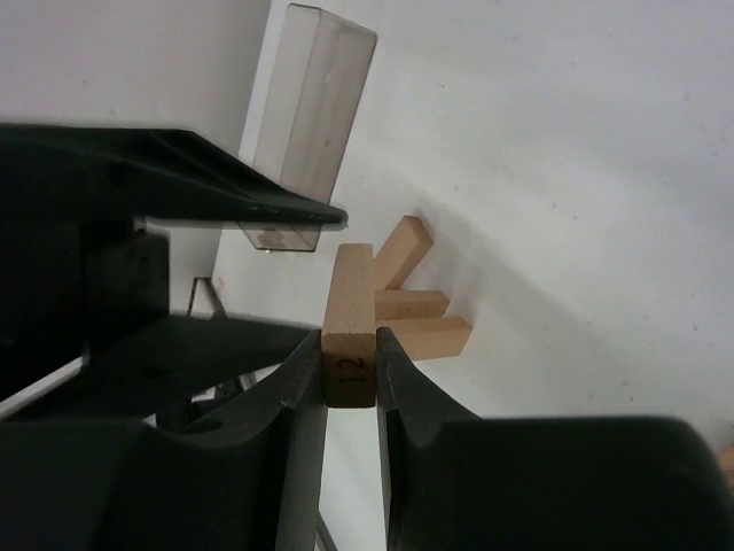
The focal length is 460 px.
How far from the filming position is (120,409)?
0.492 feet

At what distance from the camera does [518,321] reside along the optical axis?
0.923ft

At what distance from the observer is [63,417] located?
13.7 centimetres

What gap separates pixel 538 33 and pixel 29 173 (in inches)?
10.87

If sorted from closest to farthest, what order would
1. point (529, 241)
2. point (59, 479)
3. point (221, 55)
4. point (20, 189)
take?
point (59, 479), point (20, 189), point (529, 241), point (221, 55)

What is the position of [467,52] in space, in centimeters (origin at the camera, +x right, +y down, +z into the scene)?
(7.0, -16.1, 32.0)

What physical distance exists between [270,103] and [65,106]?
14.39 inches

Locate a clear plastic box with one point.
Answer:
(304, 126)

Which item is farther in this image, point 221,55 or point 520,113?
point 221,55

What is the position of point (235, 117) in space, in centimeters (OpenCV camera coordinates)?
(-22.4, -26.9, 75.5)

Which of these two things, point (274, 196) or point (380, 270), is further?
point (380, 270)

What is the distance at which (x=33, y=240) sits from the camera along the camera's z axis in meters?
0.136

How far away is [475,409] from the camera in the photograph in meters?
0.308

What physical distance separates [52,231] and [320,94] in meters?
0.313

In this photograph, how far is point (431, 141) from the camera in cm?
35.0

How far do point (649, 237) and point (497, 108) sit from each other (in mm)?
132

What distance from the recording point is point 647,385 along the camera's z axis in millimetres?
220

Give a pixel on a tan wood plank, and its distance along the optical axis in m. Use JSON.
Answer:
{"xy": [349, 310], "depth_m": 0.135}

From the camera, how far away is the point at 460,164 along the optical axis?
1.064ft
